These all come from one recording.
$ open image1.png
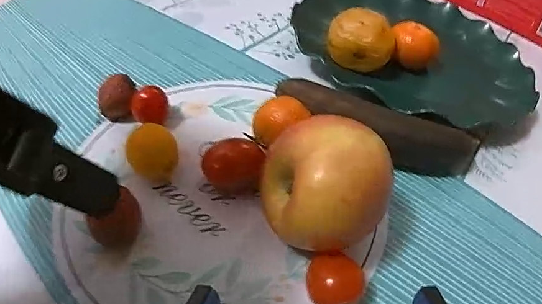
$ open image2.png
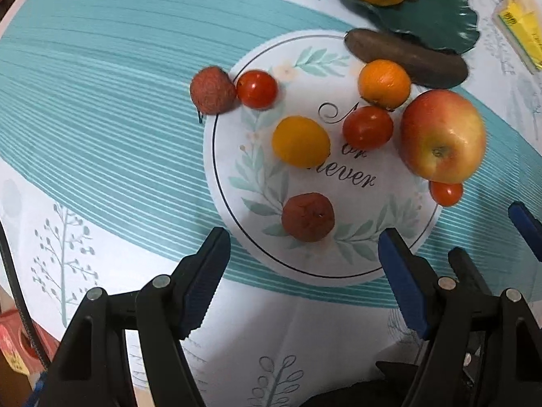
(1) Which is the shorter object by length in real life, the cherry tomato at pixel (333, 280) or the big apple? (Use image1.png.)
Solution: cherry tomato
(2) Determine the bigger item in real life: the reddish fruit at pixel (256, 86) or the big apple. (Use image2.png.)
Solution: big apple
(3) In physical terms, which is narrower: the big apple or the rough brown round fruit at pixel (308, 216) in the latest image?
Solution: rough brown round fruit
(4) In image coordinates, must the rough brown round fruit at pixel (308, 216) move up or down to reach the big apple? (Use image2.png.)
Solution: up
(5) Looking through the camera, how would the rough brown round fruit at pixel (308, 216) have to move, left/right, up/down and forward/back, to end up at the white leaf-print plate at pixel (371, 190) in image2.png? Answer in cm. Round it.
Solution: right 5, up 1 and forward 4
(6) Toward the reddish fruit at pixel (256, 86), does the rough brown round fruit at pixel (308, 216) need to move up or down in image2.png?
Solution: up
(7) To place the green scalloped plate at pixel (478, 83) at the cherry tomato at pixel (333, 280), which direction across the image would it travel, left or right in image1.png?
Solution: left
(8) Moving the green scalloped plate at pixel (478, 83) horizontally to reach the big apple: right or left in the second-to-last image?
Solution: left
